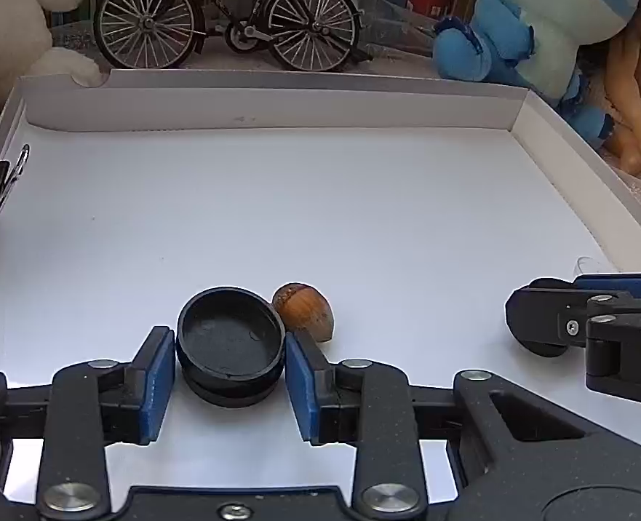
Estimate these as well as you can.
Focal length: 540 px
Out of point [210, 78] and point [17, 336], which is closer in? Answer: Point [17, 336] is closer to the camera.
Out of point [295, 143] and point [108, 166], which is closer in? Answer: Point [108, 166] is closer to the camera.
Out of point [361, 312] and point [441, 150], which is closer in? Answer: Point [361, 312] is closer to the camera.
